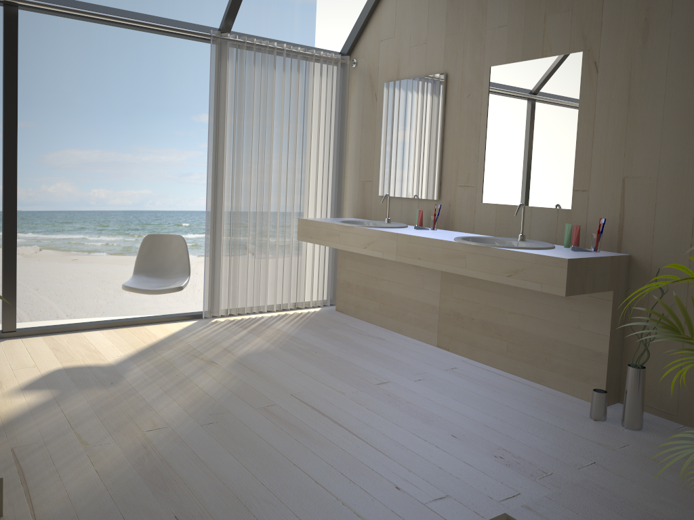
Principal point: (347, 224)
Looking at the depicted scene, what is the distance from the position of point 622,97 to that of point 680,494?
188cm

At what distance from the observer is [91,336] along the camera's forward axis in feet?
12.8

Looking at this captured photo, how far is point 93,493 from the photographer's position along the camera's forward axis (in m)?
2.01

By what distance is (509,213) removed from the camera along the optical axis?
12.1 ft

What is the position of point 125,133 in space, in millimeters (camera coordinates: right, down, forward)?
(-5045, -2077, 13679)

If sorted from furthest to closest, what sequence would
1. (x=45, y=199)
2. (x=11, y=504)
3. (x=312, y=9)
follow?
(x=312, y=9)
(x=45, y=199)
(x=11, y=504)

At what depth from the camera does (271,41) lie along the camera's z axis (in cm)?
466

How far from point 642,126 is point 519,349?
1.38m

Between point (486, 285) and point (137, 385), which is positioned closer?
point (137, 385)

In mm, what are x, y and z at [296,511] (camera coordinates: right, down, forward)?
(-165, 939, 1958)

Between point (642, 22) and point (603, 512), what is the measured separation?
2289mm

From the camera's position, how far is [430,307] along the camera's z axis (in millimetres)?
4059

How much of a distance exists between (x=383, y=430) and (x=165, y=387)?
3.78 ft

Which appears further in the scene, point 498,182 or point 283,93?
point 283,93

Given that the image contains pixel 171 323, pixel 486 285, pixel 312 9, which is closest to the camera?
pixel 486 285

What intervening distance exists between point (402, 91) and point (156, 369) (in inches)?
101

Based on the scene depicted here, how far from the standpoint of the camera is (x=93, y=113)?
526 inches

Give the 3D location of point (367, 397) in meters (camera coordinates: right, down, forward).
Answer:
(0.10, 0.87, 3.03)

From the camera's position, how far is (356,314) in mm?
4751

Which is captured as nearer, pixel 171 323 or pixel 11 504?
pixel 11 504

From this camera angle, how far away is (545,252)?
2.95 m

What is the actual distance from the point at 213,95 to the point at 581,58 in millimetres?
2462

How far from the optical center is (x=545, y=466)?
7.72 feet
